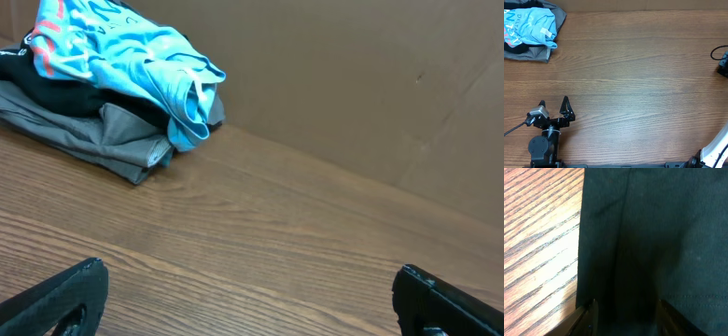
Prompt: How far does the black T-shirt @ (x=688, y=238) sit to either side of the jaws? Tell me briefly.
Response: Should be 41 mm right.

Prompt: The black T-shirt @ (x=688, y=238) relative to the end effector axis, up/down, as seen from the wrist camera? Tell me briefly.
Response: Jog 38 mm up.

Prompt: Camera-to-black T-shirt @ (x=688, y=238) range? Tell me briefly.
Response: Close to 98 mm.

